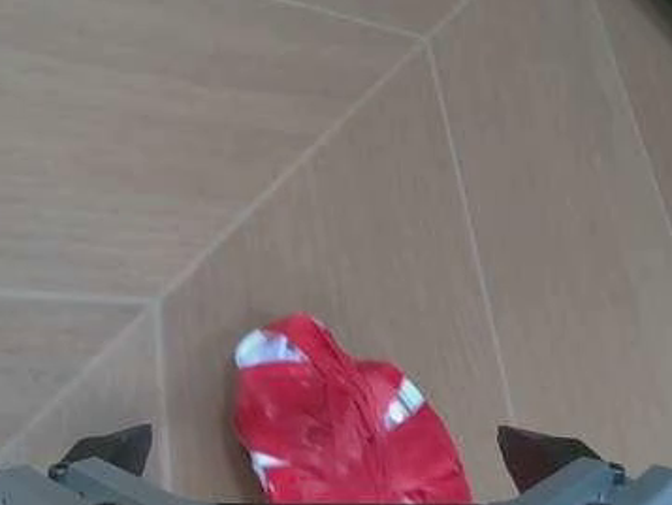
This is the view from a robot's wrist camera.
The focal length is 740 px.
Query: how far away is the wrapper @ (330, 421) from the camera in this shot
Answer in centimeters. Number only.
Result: 21.9
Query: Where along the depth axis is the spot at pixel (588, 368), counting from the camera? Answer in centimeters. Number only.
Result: 33.1
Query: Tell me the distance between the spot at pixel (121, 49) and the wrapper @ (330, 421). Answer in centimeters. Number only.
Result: 15.6
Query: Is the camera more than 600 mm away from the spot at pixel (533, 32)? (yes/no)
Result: No
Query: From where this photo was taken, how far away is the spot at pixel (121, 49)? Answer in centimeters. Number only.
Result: 26.9
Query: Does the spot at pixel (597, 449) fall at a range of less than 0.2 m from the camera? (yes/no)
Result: No
